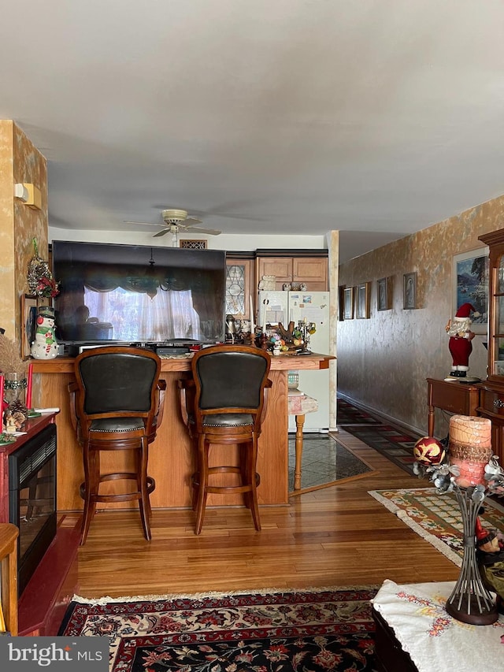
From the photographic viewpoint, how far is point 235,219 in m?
5.55

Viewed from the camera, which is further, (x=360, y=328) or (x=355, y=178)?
(x=360, y=328)

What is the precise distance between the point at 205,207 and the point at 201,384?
8.60 ft

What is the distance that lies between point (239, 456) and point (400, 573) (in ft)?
4.25

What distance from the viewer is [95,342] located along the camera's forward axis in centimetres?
360

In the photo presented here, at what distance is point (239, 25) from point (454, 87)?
1152 millimetres

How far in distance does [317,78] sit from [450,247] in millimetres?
3427

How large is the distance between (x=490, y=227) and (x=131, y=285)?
3208 mm

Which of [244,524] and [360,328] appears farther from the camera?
[360,328]

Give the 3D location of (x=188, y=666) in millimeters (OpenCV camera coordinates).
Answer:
(-231, 1205, 1815)

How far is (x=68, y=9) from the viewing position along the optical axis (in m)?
1.84

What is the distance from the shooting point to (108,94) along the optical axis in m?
2.52

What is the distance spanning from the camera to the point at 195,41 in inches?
79.8

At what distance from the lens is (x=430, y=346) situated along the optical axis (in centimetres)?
569

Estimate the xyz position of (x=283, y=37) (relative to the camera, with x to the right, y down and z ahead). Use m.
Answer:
(0.12, -1.19, 1.99)

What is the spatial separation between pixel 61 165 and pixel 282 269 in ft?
10.3

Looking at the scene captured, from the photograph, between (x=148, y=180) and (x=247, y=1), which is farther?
(x=148, y=180)

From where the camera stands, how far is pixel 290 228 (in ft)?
19.8

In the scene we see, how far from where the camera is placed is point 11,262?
287 cm

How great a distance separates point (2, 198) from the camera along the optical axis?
2846 mm

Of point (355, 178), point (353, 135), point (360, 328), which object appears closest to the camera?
point (353, 135)

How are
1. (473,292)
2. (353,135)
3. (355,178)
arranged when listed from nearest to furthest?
(353,135) < (355,178) < (473,292)

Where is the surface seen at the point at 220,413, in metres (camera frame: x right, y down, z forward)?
(-0.18, 0.46, 2.96)
